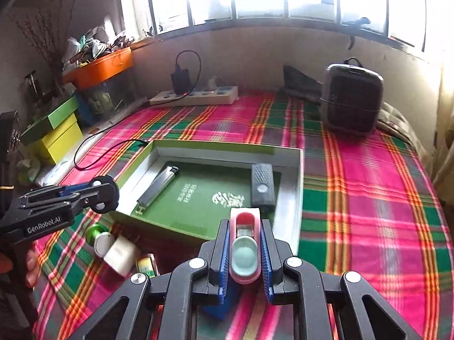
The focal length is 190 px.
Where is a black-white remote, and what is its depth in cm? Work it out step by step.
Location: (262, 172)
Opposite edges: (251, 187), (274, 187)
Size in pixels = 274 - 251 = 23 px
Actual size ≈ 2.6 cm
Distance from the camera = focal length × actual size / size in pixels = 190 × 2.6 / 23 = 21.5 cm
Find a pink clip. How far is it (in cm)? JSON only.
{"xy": [244, 265], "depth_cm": 9.8}
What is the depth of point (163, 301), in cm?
6.3
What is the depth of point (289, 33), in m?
0.385
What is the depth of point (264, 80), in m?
0.497
